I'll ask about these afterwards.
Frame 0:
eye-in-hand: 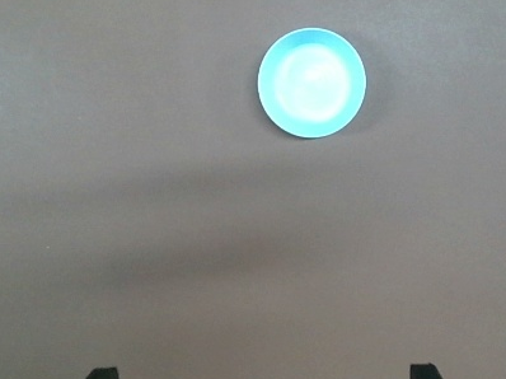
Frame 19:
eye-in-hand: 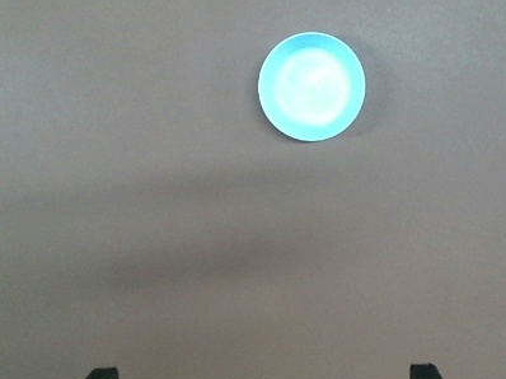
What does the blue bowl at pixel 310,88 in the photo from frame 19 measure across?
4.9 inches.

